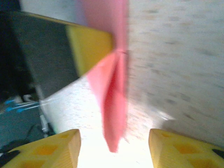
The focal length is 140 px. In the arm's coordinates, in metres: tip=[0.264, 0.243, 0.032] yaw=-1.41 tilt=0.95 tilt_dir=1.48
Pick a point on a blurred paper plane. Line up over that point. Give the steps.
Blurred paper plane: at (113, 105)
Where the gripper would land: (141, 123)
Error right in the picture: about -0.030 m
Error up in the picture: about 0.007 m
Picture right, in the arm's axes = (cos(yaw), sin(yaw)) = (cos(-1.41), sin(-1.41)) = (0.160, -0.987)
Picture up, in the arm's axes = (-sin(yaw), cos(yaw)) = (0.987, 0.160)
Move = error right * picture right + error up * picture up = -0.030 * (0.160, -0.987) + 0.007 * (0.987, 0.160) = (0.002, 0.031) m
Goal = tip + move = (0.264, 0.243) + (0.002, 0.031) = (0.266, 0.274) m
Length of the move = sqrt(0.002^2 + 0.031^2) = 0.031 m
Lined up before the move (within 0.02 m)? 0.031 >= 0.02, so no
